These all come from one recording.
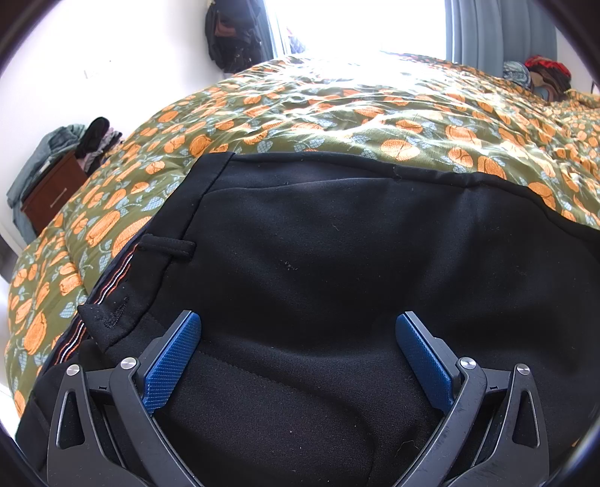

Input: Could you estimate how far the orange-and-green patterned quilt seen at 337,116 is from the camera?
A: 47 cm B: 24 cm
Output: B
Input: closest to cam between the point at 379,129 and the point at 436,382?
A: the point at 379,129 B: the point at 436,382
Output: B
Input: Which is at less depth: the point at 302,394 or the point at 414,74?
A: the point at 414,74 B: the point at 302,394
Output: B
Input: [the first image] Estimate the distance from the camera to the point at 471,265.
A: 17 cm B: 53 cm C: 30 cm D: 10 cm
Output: D
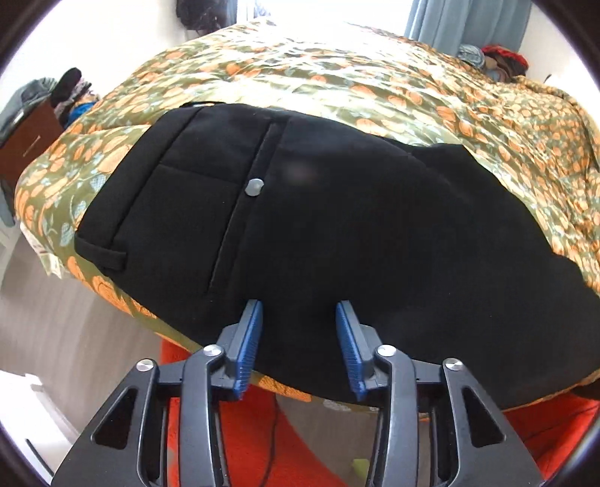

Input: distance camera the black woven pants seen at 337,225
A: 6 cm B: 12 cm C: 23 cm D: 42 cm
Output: B
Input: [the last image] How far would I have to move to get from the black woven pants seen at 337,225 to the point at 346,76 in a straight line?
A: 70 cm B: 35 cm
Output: B
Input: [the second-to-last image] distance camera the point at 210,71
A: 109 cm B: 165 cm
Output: B
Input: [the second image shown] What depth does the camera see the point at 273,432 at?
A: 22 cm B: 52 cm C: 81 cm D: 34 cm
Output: A
